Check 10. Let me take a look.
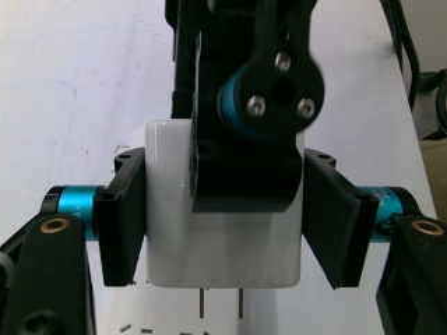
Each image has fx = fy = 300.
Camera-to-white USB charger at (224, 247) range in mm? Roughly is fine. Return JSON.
{"estimate_mm": 87}
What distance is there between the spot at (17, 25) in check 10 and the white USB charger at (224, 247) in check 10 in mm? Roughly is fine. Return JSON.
{"estimate_mm": 426}
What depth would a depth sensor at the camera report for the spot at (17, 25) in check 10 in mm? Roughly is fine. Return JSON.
{"estimate_mm": 356}
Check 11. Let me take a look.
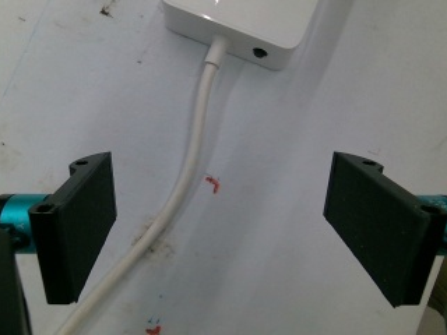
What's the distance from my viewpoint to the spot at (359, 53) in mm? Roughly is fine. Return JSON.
{"estimate_mm": 204}
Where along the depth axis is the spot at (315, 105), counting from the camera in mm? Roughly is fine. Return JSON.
{"estimate_mm": 200}
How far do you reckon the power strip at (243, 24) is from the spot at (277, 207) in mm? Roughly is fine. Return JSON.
{"estimate_mm": 109}
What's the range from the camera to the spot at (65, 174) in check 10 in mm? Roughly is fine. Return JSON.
{"estimate_mm": 266}
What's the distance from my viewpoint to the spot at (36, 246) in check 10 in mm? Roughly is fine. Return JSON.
{"estimate_mm": 57}
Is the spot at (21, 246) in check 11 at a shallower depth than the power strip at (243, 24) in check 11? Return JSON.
{"estimate": true}
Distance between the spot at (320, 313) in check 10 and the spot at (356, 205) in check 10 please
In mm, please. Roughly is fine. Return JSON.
{"estimate_mm": 164}
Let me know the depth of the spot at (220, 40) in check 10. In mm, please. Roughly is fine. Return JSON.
{"estimate_mm": 92}
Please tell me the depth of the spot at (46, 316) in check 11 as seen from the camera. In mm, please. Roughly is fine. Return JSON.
{"estimate_mm": 179}
